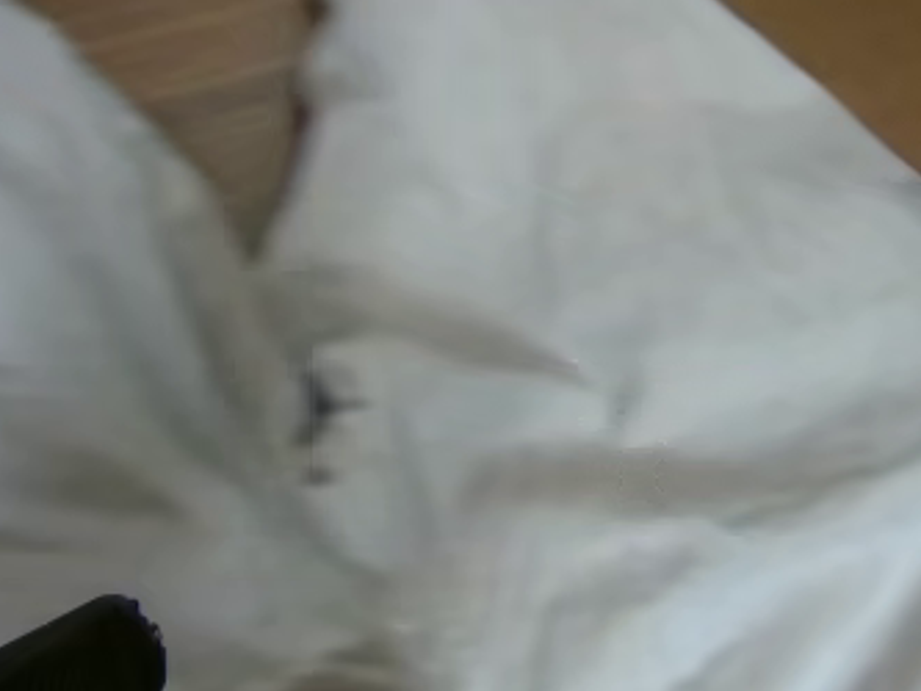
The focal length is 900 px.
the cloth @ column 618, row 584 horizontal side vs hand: right
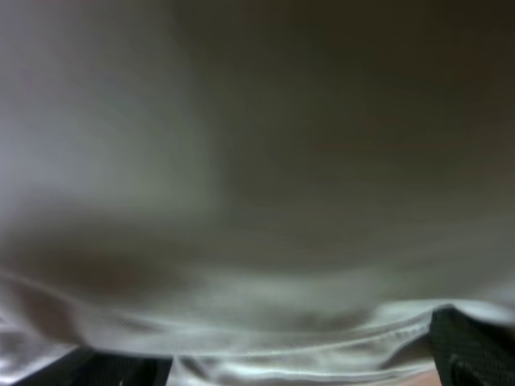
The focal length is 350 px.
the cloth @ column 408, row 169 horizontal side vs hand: right
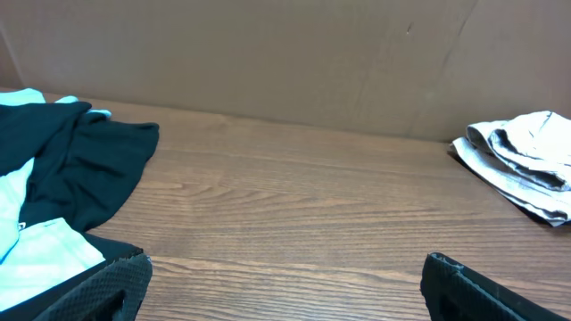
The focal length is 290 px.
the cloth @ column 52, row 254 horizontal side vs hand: left
